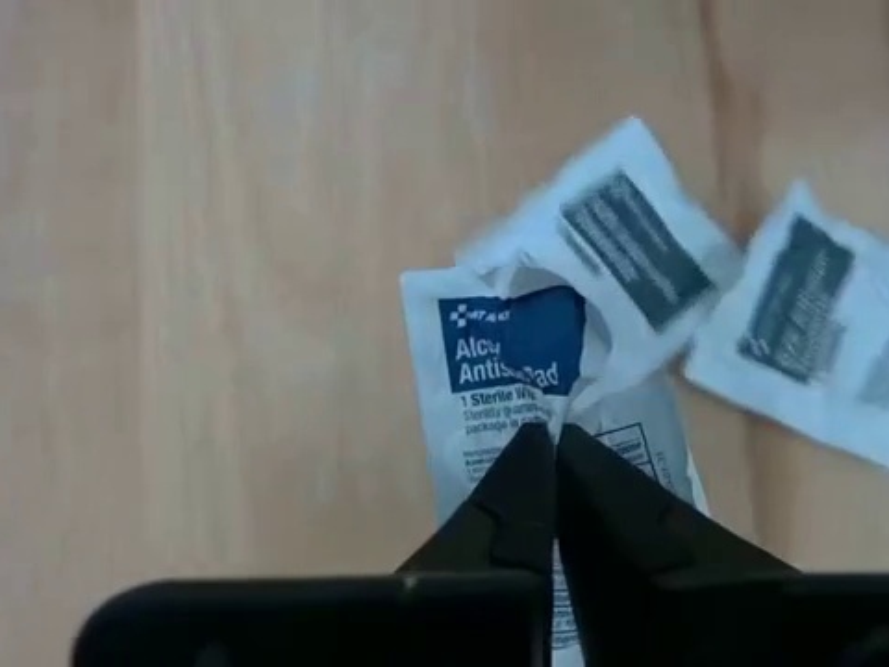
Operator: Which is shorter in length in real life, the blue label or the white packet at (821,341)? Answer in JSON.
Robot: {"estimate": "blue label"}
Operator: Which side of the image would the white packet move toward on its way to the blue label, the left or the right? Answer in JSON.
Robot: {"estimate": "left"}
